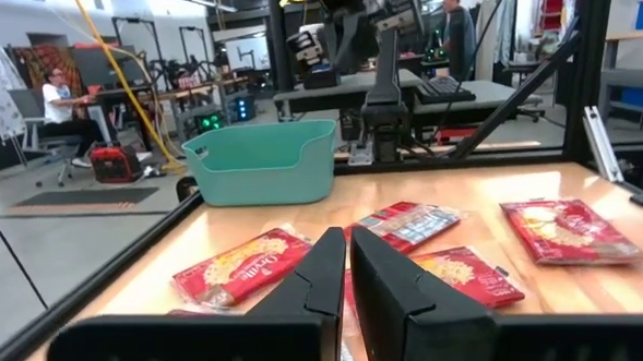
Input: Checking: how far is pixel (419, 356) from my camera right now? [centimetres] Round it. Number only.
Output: 5
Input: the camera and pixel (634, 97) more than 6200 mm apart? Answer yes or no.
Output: No
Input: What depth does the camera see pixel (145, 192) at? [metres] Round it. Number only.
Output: 3.43
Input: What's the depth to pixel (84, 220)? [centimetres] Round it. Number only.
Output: 289
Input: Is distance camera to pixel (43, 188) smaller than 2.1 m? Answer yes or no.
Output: No
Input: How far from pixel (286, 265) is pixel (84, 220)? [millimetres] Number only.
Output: 3148
